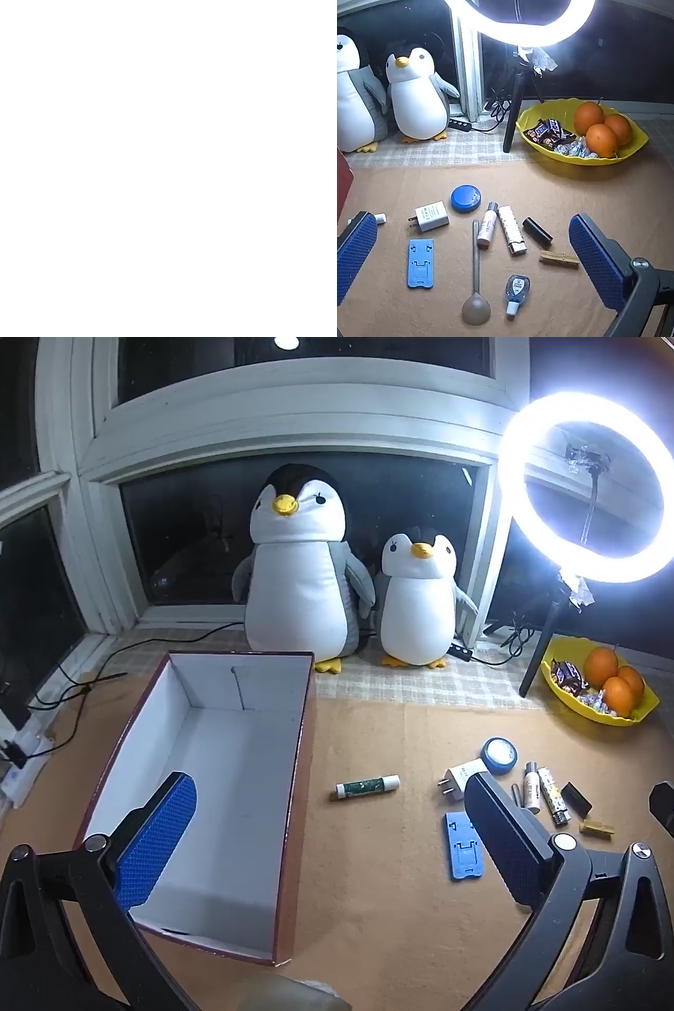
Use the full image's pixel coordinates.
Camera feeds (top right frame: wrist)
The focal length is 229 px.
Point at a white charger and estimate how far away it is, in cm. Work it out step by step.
Pixel: (430, 216)
Endpoints: (424, 205), (431, 229)
Apparent size = √((431 − 424)² + (229 − 205)²) = 25 px
Real size ≈ 3.9 cm
Distance from the camera = focal length × real size ÷ apparent size = 229 × 3.9 ÷ 25 = 35.7 cm
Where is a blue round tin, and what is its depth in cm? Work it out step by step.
Pixel: (466, 199)
Endpoints: (450, 199), (481, 199)
Apparent size = 481 − 450 = 31 px
Real size ≈ 5.2 cm
Distance from the camera = focal length × real size ÷ apparent size = 229 × 5.2 ÷ 31 = 38.4 cm
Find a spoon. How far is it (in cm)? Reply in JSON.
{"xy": [476, 276], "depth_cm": 28.3}
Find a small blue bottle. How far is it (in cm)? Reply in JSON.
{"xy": [516, 291], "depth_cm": 24.8}
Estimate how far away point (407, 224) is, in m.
0.359
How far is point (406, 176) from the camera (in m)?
0.447
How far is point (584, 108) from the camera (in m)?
0.470
